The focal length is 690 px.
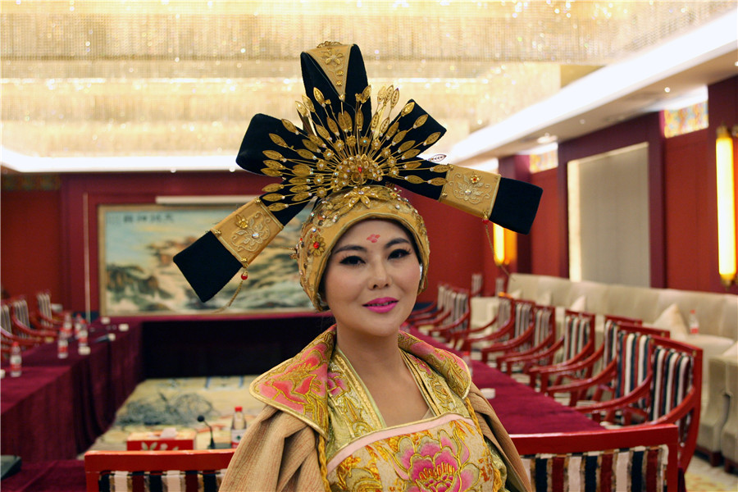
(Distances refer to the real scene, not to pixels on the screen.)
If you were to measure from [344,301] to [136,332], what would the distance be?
716 centimetres

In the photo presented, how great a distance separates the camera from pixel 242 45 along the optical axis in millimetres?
4105

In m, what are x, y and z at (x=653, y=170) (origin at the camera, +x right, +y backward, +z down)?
(3.13, -7.59, -0.82)

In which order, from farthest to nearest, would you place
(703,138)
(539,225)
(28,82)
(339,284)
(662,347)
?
(539,225) → (703,138) → (28,82) → (662,347) → (339,284)

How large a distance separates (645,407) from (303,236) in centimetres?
308

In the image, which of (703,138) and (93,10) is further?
(703,138)

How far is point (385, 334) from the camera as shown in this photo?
1.28 meters

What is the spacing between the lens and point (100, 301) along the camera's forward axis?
464 inches

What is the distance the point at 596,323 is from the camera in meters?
7.21

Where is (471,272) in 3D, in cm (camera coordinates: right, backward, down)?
(201, -1346, 52)

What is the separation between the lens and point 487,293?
42.9 ft

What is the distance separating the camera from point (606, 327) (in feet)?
14.5

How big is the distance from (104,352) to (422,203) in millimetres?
7913

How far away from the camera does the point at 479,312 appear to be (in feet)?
34.2

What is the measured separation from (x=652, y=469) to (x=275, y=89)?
504 centimetres

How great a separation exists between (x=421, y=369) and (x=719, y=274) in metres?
5.43

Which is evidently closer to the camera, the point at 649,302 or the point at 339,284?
the point at 339,284

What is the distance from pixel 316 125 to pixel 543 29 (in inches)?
126

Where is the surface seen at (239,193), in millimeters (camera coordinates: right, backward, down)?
(-2262, -12094, -926)

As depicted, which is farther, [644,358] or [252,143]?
[644,358]

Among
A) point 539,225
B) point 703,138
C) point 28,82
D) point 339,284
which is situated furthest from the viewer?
point 539,225

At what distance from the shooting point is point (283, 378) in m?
1.23

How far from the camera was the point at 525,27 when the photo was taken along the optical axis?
4.09m
